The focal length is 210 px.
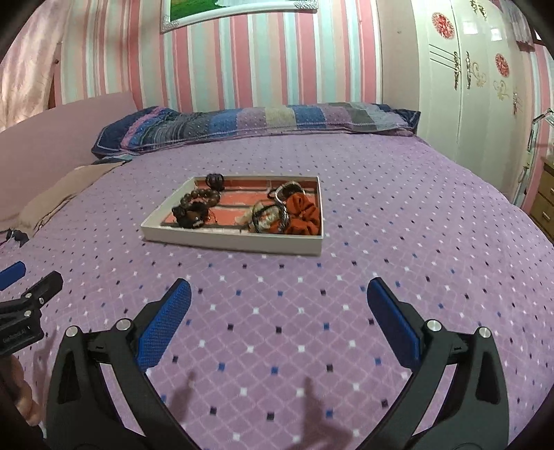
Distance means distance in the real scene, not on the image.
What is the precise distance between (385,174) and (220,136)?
0.891 metres

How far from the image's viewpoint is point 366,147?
0.847 m

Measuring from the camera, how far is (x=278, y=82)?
1.498 m

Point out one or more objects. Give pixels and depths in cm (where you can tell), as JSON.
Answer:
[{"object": "orange scrunchie", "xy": [305, 211], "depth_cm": 36.5}, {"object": "white wardrobe", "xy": [467, 87]}]

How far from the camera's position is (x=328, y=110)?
3.696 feet

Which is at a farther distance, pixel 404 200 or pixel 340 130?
pixel 340 130

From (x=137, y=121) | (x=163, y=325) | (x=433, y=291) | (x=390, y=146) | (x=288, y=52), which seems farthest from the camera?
(x=288, y=52)

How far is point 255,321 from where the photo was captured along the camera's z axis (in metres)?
0.226

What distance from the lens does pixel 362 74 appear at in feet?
4.621

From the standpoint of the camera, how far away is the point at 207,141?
1.110 metres

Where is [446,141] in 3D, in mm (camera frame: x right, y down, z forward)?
(1202, -562, 1086)

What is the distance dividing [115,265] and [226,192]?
31.8 cm

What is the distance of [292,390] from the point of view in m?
0.154

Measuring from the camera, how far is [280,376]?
0.554ft

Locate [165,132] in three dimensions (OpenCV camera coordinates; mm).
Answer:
(-693, -550, 1131)

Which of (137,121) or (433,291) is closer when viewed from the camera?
(433,291)

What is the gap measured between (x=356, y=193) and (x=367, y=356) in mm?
388

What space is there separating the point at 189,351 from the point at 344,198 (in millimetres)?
425
